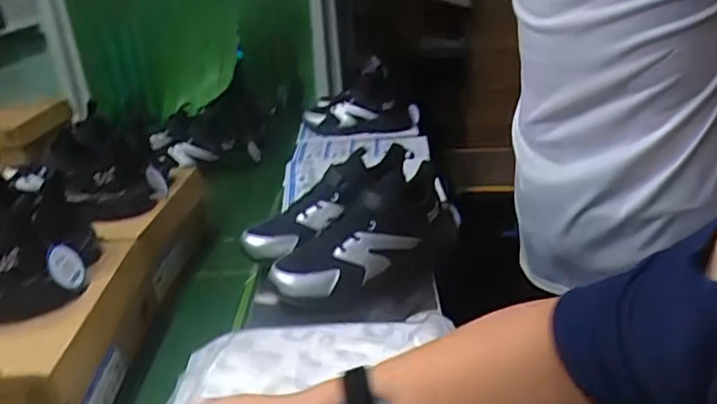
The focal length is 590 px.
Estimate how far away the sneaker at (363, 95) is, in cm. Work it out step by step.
Edges: (303, 113), (419, 113)
True size across the line of sight: about 23.7 cm
Size in the image = 419 - 303 = 116 px
Depth = focal length * true size / size in the image = 590 * 23.7 / 116 = 120.5 cm
